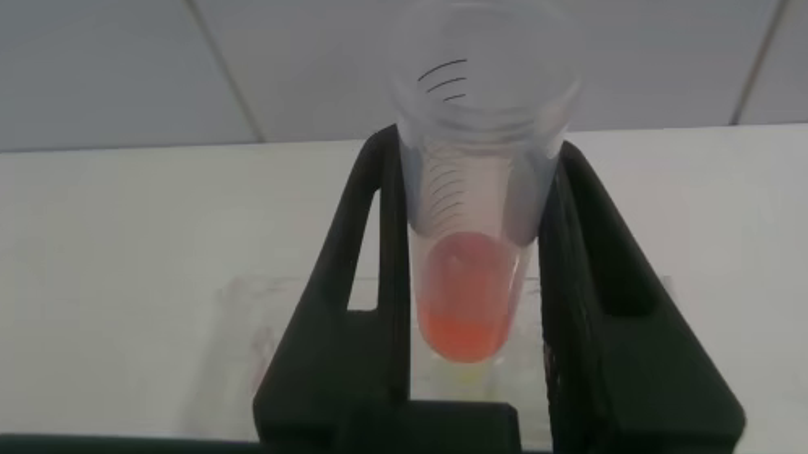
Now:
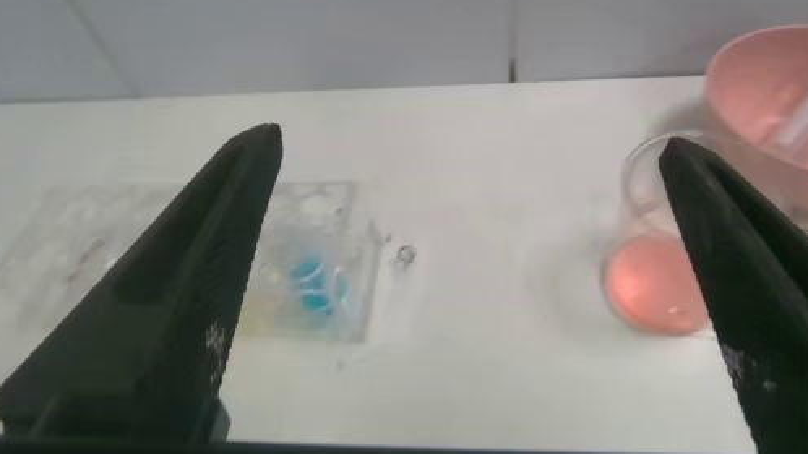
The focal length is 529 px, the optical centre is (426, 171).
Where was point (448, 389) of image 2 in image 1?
out of view
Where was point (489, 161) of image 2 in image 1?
[745, 229]
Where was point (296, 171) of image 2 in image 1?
hidden
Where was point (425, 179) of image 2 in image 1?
[672, 253]
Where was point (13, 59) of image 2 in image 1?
[117, 102]
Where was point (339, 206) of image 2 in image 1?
hidden
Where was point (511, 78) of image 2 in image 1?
[734, 123]
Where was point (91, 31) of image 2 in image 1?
[225, 70]
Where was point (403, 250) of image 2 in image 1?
hidden
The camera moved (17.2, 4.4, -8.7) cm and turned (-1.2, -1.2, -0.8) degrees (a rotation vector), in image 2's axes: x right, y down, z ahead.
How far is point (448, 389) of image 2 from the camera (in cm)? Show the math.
In image 1: out of view, so can't triangulate
Estimated depth ~ 32.8 cm
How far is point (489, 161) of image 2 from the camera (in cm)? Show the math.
In image 1: (745, 229)
Lens distortion: small
With the camera's turn undone = (745, 229) rotated by (1.2, 1.2, 0.8) degrees = (759, 223)
Disparity in x = 759 - 489 = 270 px
Pixels from centre = 759 - 426 = 333 px
Depth = (focal length * move right - pixels from centre * move ahead) / disparity = (529 * 17.2 - 333 * (-8.7)) / 270 = (9098.8 - (-2897.1)) / 270 = 11995.9 / 270 = 44.4 cm
